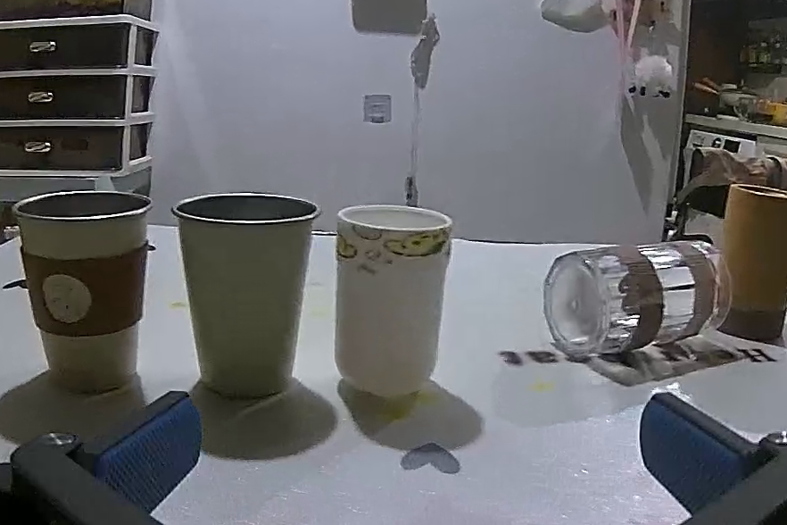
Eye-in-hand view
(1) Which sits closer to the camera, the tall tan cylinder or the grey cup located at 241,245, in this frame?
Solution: the grey cup
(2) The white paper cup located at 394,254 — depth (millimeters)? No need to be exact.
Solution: about 358 mm
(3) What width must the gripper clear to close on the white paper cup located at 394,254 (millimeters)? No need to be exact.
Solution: about 60 mm
